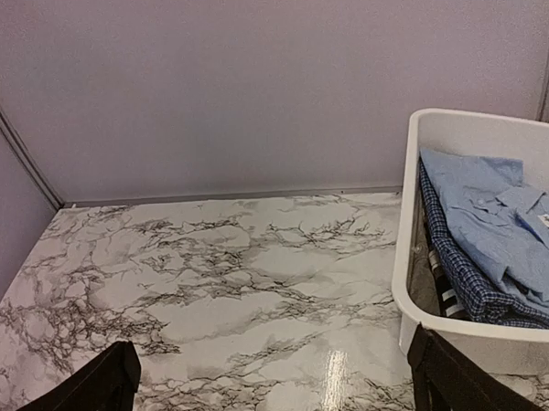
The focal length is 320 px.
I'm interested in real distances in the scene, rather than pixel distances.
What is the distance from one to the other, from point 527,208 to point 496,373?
22.4cm

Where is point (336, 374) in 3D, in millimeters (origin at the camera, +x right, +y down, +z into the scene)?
(77, 206, 344)

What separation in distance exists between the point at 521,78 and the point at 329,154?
37.0 cm

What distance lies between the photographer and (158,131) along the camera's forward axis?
571mm

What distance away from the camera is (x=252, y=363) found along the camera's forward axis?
0.375 metres

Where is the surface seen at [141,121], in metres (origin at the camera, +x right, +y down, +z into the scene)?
(-0.258, -0.163, 0.560)

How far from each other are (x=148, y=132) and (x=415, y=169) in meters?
0.487

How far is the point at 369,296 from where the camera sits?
1.356 ft

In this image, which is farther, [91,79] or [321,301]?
[91,79]

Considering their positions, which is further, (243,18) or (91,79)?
(91,79)

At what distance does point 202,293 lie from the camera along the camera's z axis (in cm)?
47.3

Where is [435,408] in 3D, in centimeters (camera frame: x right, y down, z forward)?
(5.2, 6.5, 7.7)

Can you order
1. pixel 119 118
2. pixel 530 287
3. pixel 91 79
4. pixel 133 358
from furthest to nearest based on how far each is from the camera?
pixel 119 118 → pixel 91 79 → pixel 530 287 → pixel 133 358

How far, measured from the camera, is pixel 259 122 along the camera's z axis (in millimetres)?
526

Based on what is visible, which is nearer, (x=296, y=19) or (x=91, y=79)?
(x=296, y=19)

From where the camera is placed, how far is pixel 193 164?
616 millimetres

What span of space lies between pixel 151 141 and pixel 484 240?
0.581 m

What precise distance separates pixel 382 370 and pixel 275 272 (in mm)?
217

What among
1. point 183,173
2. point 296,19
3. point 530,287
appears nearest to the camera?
point 530,287

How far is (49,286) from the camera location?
0.544 m

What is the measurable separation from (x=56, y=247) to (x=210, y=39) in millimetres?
602

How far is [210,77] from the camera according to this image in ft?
1.567

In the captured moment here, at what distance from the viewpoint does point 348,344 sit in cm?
36.9
